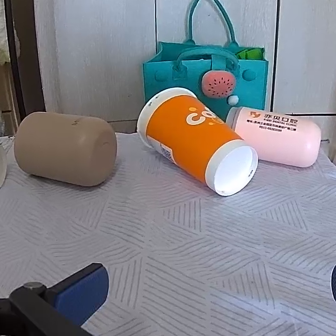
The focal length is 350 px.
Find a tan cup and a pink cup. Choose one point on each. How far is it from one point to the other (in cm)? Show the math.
Tan cup: pixel (65, 148), depth ~ 33.8 cm
Pink cup: pixel (277, 135), depth ~ 40.4 cm
Offset in the image plane ~ 23.0 cm
Depth offset = 40.4 - 33.8 = 6.6 cm
Straight-line distance = sqrt(offset in the image plane**2 + depth offset**2) = sqrt(23.0**2 + 6.6**2) = 23.9 cm
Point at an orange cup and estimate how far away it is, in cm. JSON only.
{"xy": [197, 140], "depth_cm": 35.7}
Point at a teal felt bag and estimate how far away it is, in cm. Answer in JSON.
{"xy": [208, 78], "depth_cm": 76.4}
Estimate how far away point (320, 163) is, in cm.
44.4
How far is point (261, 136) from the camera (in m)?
0.41
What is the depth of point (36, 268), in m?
0.26
